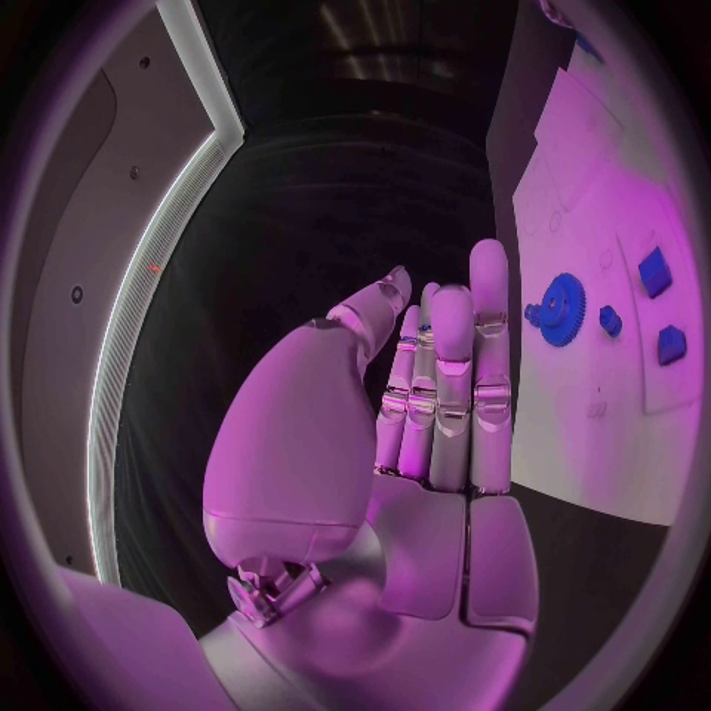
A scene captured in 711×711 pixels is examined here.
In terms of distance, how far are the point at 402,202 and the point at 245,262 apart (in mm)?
699

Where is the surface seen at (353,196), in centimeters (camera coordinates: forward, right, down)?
(74.5, -2.0, -53.2)

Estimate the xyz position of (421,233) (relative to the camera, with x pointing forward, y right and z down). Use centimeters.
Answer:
(66.7, 23.0, -35.8)

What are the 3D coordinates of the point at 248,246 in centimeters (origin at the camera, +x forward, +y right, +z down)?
(80.7, -50.7, -40.6)

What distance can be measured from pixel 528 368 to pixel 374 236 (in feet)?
2.048

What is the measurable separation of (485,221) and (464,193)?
0.136m

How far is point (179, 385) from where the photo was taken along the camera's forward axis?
0.737m

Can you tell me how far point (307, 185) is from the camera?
0.806 m

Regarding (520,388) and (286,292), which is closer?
(520,388)

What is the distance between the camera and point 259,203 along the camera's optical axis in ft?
2.800

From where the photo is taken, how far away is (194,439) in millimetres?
679

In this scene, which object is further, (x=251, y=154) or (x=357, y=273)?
(x=251, y=154)

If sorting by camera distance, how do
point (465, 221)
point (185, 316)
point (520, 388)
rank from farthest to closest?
point (185, 316), point (465, 221), point (520, 388)

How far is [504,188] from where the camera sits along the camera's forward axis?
31.8 cm

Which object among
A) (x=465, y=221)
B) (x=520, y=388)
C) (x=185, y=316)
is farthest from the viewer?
(x=185, y=316)

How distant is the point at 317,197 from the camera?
0.779 m

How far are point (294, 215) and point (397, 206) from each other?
443 mm

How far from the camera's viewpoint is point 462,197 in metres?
0.670

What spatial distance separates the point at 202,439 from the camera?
2.214 feet

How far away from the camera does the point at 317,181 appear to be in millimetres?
799

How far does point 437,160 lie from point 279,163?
2.735 feet

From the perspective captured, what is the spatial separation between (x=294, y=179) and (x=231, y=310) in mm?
591
